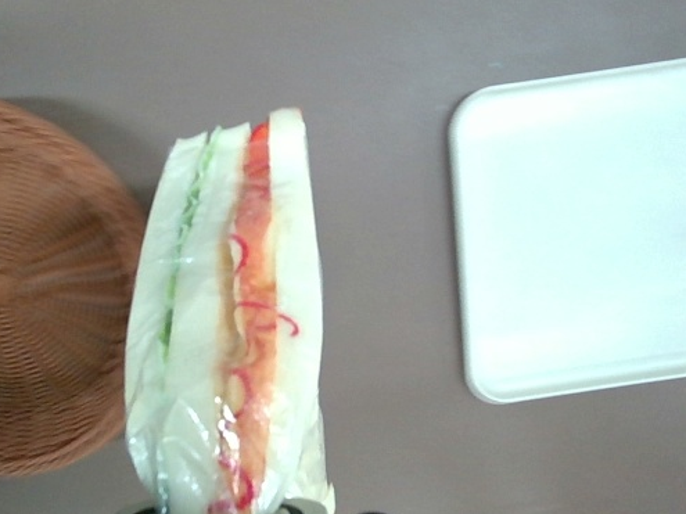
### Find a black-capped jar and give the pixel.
not in frame

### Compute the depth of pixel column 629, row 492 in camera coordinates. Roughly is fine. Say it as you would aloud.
five hundred twenty millimetres

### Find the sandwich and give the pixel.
column 233, row 347

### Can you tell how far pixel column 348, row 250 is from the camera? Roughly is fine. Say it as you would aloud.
four hundred forty-seven millimetres

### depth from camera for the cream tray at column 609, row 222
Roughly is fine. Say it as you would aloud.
four hundred sixty millimetres

